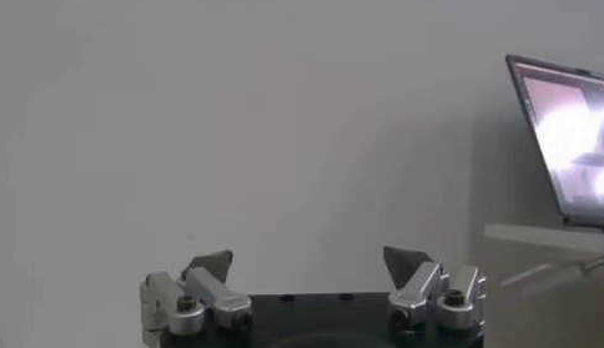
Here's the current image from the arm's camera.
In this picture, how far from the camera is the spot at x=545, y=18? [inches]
27.2 inches
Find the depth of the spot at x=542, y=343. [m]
0.638 meters
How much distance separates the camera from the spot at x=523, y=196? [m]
0.656 meters
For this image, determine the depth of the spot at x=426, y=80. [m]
0.618 meters
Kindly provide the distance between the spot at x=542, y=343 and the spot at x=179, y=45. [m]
0.690 meters
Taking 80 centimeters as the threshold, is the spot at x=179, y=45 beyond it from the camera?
no
